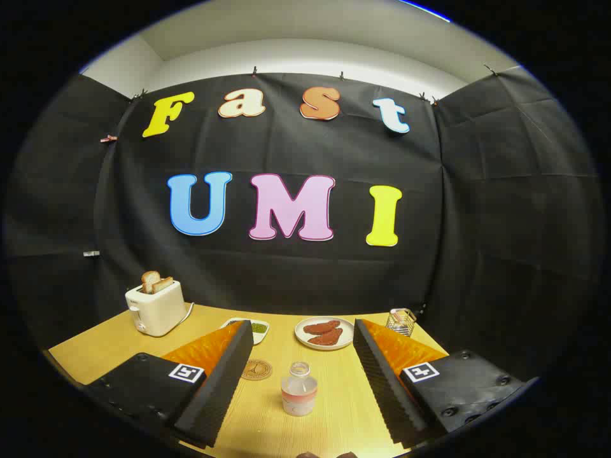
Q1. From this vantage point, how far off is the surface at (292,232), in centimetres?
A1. 82

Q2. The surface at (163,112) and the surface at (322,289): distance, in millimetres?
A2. 1317

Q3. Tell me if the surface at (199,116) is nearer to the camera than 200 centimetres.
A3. yes

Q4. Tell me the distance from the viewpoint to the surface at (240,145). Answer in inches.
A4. 31

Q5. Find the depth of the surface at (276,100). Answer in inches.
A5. 31

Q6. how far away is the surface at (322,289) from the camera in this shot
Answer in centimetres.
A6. 83

